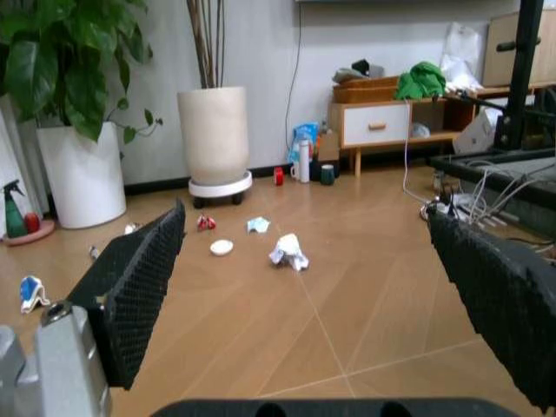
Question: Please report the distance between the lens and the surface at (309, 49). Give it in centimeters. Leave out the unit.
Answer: 205.0

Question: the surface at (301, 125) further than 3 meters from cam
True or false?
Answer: False.

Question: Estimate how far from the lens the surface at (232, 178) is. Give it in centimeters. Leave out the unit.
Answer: 163.3

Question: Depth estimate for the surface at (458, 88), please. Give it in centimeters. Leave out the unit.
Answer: 200.9

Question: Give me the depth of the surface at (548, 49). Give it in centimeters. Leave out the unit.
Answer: 198.4

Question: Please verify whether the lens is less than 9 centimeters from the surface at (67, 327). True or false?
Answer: True.

